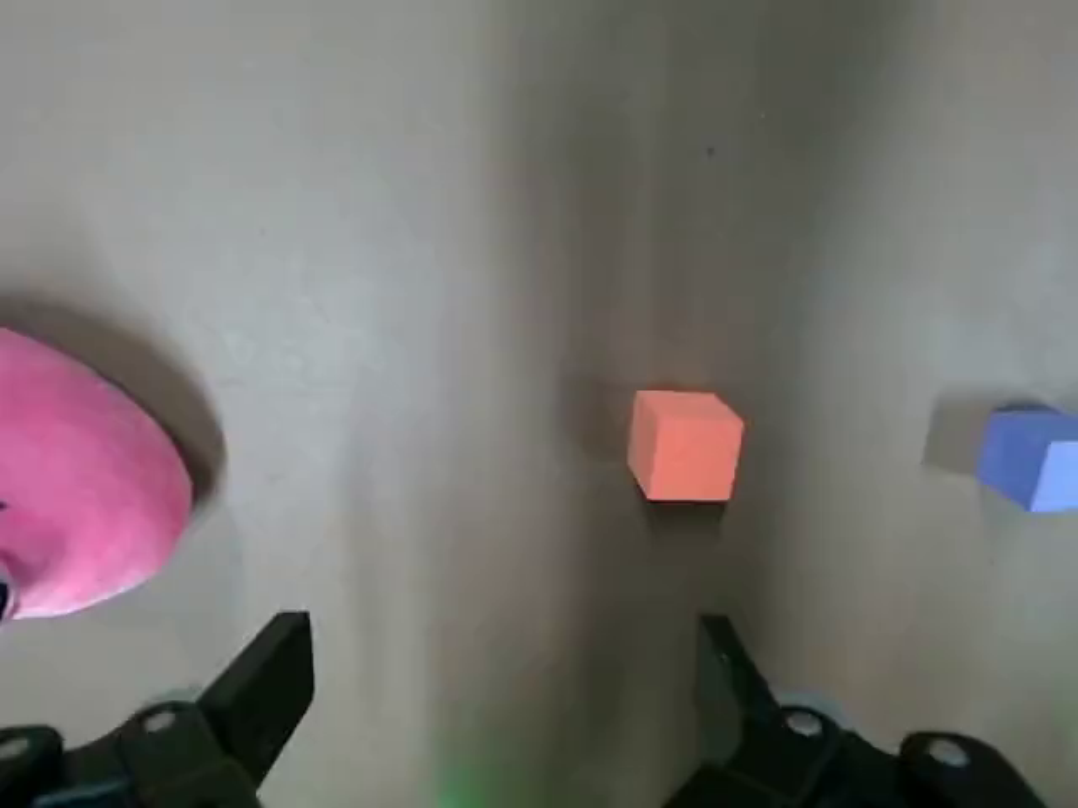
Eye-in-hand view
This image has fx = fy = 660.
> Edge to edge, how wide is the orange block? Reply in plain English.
The estimated width of the orange block is 0.08 metres.
